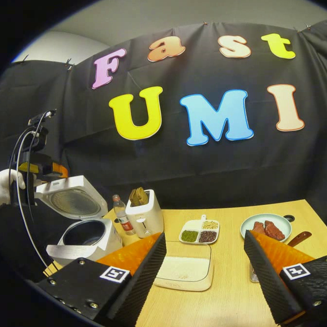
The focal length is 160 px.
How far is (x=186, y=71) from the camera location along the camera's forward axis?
705mm

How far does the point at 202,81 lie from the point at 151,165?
0.575 meters

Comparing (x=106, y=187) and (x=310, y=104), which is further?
(x=106, y=187)

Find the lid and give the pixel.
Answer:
(71, 200)

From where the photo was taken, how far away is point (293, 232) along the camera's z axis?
367 mm

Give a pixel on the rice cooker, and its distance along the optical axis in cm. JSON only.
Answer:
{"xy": [85, 237], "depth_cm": 53.4}

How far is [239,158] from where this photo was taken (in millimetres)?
711

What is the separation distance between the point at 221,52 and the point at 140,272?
39.88 inches

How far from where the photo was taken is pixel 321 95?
17.44 inches

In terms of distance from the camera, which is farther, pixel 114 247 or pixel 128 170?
pixel 128 170

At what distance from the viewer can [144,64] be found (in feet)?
2.471

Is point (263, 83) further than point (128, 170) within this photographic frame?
No

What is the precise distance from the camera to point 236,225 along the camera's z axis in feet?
1.759

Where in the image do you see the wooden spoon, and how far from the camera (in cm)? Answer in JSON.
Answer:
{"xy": [298, 238], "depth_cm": 21.1}

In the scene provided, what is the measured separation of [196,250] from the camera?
0.459 meters

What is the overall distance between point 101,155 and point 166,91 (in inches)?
22.52

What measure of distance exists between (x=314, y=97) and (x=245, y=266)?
970mm

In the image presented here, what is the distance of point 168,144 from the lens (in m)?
0.810

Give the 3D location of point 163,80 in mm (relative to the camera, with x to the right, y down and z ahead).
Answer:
(-26, -504, 744)

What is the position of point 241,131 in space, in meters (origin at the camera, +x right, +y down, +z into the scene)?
(0.370, -0.182, 0.686)

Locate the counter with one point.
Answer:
[226, 292]
